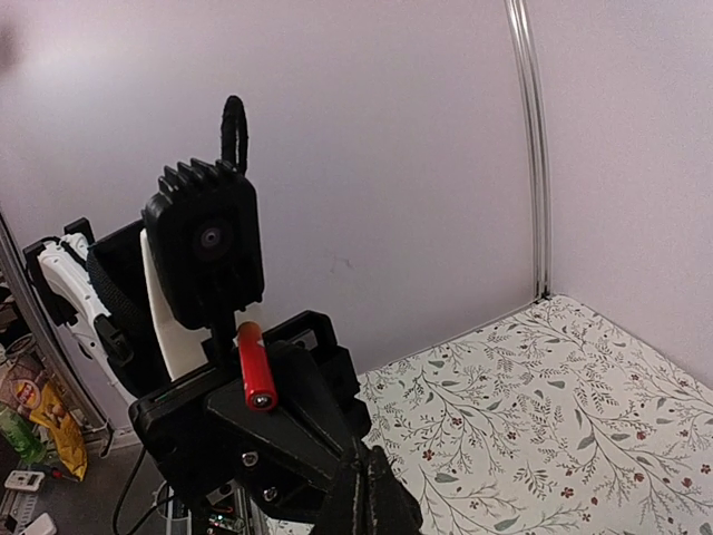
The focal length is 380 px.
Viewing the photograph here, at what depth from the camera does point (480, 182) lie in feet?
2.335

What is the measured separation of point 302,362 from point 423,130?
59.0 cm

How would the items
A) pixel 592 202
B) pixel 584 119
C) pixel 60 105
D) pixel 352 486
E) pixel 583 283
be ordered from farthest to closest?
pixel 583 283
pixel 592 202
pixel 584 119
pixel 60 105
pixel 352 486

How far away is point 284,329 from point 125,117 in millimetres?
527

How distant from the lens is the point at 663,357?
0.515 meters

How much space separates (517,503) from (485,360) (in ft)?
0.982

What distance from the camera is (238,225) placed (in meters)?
0.119

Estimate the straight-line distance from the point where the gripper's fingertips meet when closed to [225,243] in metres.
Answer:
0.078

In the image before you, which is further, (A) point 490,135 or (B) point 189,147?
(A) point 490,135

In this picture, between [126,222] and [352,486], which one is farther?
[126,222]

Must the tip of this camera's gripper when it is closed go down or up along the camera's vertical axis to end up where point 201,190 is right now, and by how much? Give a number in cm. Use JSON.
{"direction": "up", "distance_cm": 7.5}

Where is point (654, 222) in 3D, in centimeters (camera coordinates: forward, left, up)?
(49.5, -49.1, 7.0)

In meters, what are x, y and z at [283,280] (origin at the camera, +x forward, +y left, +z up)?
(0.657, 0.130, -0.027)

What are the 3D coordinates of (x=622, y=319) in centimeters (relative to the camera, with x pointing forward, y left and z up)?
(61.8, -51.9, -10.7)

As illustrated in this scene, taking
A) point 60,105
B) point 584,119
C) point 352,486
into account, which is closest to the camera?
point 352,486

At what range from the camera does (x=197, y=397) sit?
12.6 cm

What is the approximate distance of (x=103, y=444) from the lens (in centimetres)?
59.6

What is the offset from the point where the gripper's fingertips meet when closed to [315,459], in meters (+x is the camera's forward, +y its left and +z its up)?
(0.011, 0.014, -0.007)

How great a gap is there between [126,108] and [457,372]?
711mm

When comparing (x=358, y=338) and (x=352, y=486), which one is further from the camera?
(x=358, y=338)

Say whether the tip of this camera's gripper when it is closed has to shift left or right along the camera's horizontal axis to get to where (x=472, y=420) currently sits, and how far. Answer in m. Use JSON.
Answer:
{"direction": "right", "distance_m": 0.176}

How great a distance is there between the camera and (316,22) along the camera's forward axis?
0.527m

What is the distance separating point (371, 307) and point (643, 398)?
1.708 feet

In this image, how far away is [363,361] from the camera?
0.762 metres

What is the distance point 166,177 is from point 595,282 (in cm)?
79.0

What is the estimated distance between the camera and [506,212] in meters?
0.754

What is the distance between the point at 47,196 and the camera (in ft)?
1.562
